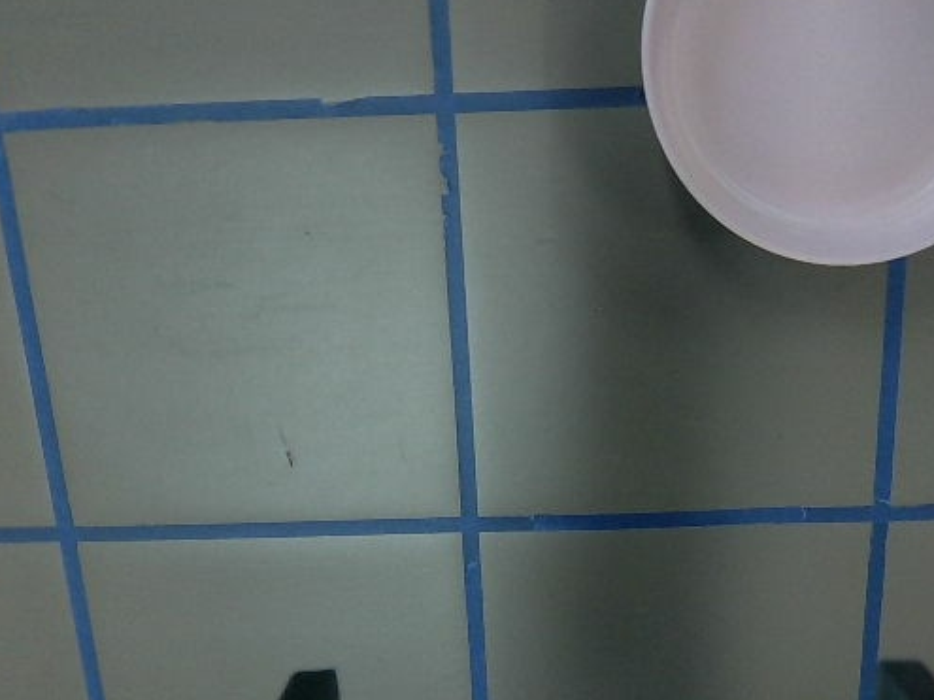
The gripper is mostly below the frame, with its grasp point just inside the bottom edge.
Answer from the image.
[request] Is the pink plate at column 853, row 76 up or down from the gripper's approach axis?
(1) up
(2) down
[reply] 1
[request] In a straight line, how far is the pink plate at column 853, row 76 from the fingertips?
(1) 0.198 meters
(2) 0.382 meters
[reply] 2
